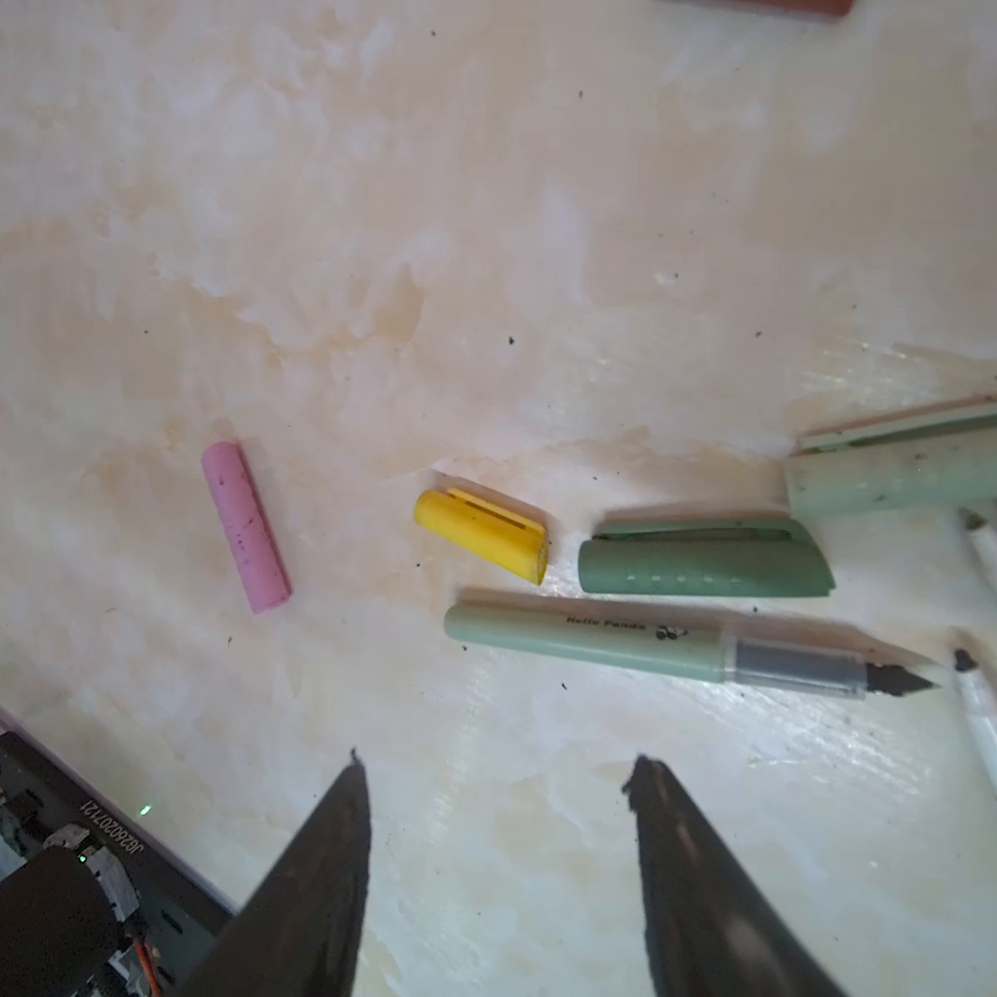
Pulled directly away from the camera, would the pale green cap at <964, 463> lead the way ahead of the pink cap at <245, 529>?
no

To drag the yellow cap at <482, 533> away from the dark green cap at <706, 558>, should I pull it rightward in the picture?
no

Is pulling the yellow cap at <482, 533> to the left in the photo a way to move it away from the pale green cap at <964, 463>?
yes

Were the pink cap at <245, 529> moved across to the gripper's other side, would it appear left of the gripper in the image?
no

If the camera faces along -z, as in OpenGL, which would have the larger z coordinate, the pale green cap at <964, 463> or the pink cap at <245, 529>?
the pale green cap

Suppose the dark green cap at <706, 558> got nudged directly away from the pale green cap at <964, 463>. Would it move to the left or right in the image?
left

